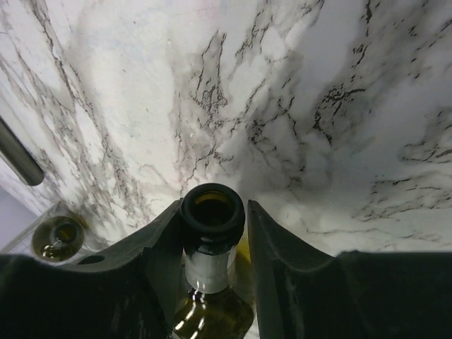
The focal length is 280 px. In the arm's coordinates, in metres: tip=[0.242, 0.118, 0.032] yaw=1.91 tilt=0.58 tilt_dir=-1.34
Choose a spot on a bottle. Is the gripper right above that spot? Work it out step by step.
Bottle: at (212, 312)
Where the gripper would land: (217, 207)
Offset right in the picture ≈ 0.018 m
Offset up in the picture ≈ -0.049 m
Picture right, in the arm's axes = (cos(yaw), sin(yaw)) = (cos(1.91), sin(1.91)) = (-0.333, 0.943)
Picture up, in the arm's axes = (-sin(yaw), cos(yaw)) = (-0.943, -0.333)
Move = offset right × picture right + offset up × picture up = 0.018 × (-0.333, 0.943) + (-0.049) × (-0.943, -0.333) = (0.040, 0.033) m
Goal = tip + move = (0.242, 0.118) + (0.040, 0.033) = (0.282, 0.151) m
Distance to move = √(0.040² + 0.033²) = 0.052 m
Lined up (within 0.02 m)? 0.052 ≥ 0.02, so no
